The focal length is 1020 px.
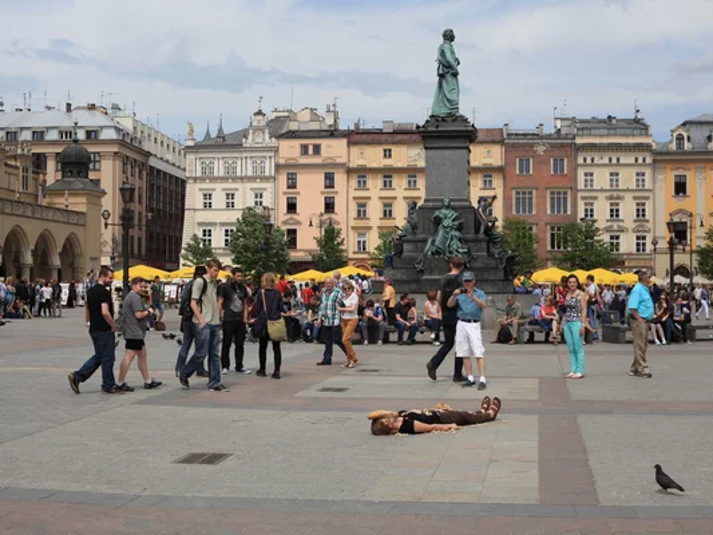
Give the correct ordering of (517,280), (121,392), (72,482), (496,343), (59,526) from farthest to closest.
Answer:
(517,280), (496,343), (121,392), (72,482), (59,526)

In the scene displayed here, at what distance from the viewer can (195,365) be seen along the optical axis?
14.8 meters

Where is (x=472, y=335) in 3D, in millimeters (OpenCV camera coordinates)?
(1679, 975, 14722)

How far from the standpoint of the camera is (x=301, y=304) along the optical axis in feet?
118

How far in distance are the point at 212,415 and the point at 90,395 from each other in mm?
2547

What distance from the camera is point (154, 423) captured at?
1140 centimetres

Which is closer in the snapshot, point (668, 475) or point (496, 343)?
point (668, 475)

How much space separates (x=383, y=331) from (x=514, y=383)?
1047cm

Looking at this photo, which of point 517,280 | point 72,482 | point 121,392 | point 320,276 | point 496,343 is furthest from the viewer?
point 320,276

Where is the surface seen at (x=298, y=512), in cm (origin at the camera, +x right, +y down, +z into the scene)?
(-40, 172, 717)

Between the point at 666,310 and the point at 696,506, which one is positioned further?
the point at 666,310

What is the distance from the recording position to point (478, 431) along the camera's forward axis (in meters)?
10.7

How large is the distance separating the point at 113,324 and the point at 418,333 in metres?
14.8

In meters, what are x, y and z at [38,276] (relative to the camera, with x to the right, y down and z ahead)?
(-20.38, 0.56, 65.70)

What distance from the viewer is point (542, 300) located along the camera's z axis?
29.7m

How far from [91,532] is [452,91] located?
28304 millimetres

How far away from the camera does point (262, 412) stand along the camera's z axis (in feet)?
40.6

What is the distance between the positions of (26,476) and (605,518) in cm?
459

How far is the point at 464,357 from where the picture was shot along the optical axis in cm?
1497

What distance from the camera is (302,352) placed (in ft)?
74.1

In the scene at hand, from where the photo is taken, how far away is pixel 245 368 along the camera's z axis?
18.2 metres

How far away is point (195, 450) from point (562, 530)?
419cm

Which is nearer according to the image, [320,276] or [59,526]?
[59,526]
